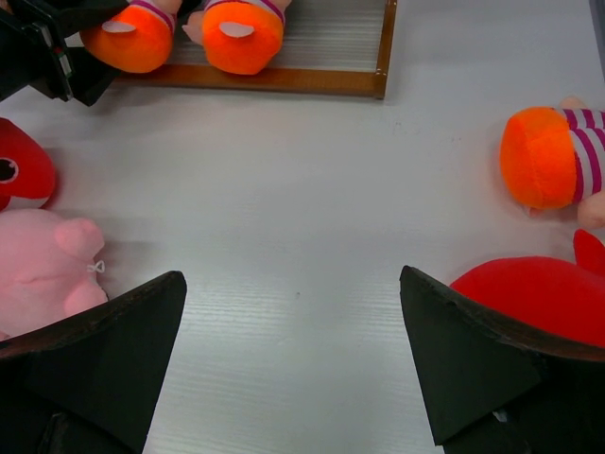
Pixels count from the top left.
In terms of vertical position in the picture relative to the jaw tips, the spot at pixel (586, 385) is further down.
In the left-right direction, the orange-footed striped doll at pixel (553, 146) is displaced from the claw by 196 millimetres to the right.
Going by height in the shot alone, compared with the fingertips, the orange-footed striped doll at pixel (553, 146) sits higher.
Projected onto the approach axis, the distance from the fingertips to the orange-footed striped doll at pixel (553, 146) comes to 148 millimetres.
